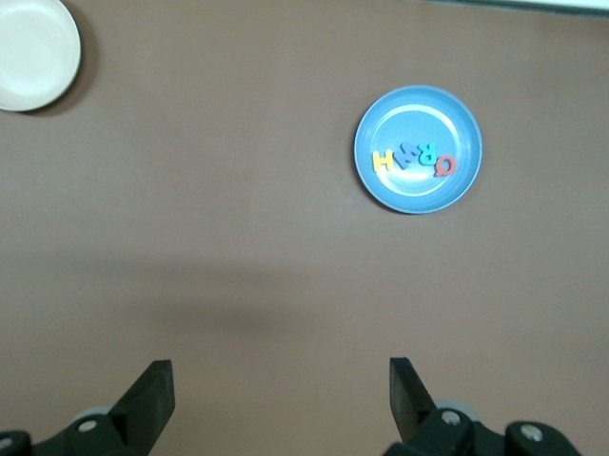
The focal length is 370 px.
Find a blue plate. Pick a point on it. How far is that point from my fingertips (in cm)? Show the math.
Where the fingertips would meet: at (282, 363), depth ≈ 16.4 cm
Blue plate: at (417, 137), depth ≈ 58.5 cm
Forward = object depth - fingertip depth = 58.5 - 16.4 = 42.1 cm
Right of the fingertips ≈ 18.7 cm
Down from the fingertips ≈ -20.7 cm
Straight-line distance = √(forward² + right² + down²) = √(42.1² + 18.7² + (-20.7)²) = 50.5 cm
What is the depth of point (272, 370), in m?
0.60
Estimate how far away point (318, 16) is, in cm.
58.8
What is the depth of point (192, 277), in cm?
59.5
